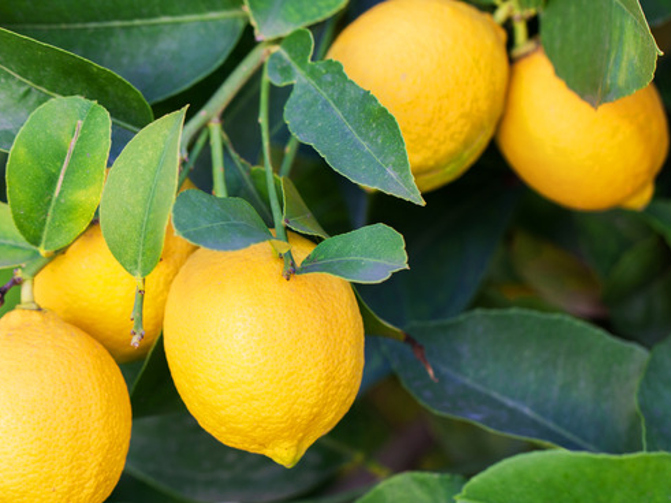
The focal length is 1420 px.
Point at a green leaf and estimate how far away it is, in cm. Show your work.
Location: (530, 377)
Edge pixels: (391, 347), (634, 399)
Span in the image = √((634 - 391)² + (399 - 347)²) = 249 px
True span ≈ 10.3 cm
Depth = focal length · true span / span in the image = 1420 · 10.3 / 249 = 58.7 cm
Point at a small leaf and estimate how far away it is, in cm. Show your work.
Location: (342, 119)
Edge pixels: (278, 49), (416, 202)
Span in the image = √((416 - 278)² + (202 - 49)²) = 206 px
True span ≈ 7.0 cm
Depth = focal length · true span / span in the image = 1420 · 7.0 / 206 = 48.3 cm
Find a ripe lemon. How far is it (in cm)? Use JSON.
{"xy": [36, 423], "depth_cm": 47.6}
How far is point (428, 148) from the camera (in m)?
0.517
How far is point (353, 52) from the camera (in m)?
0.519
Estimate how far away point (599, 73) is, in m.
0.498
